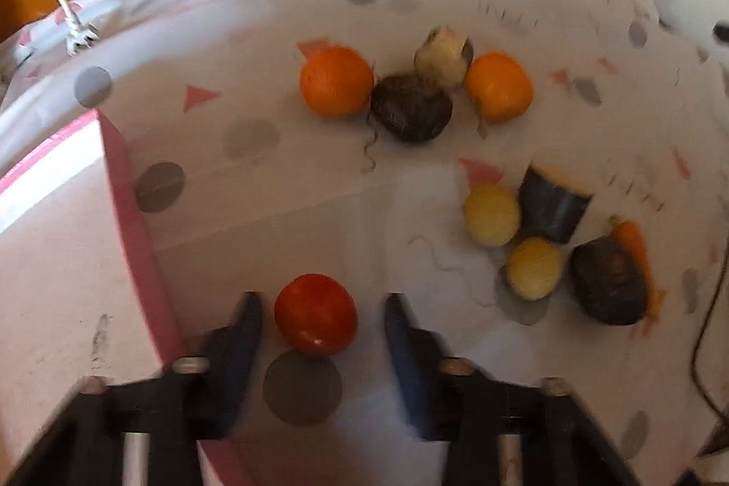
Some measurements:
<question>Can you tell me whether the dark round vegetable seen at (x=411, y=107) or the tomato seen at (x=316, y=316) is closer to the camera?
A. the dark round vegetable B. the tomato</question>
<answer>B.</answer>
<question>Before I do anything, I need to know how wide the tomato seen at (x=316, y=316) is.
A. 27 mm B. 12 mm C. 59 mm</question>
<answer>A.</answer>
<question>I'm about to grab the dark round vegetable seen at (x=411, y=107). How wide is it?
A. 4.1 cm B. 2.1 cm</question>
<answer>A.</answer>
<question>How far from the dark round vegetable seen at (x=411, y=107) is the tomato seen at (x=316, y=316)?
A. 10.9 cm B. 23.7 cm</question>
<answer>A.</answer>
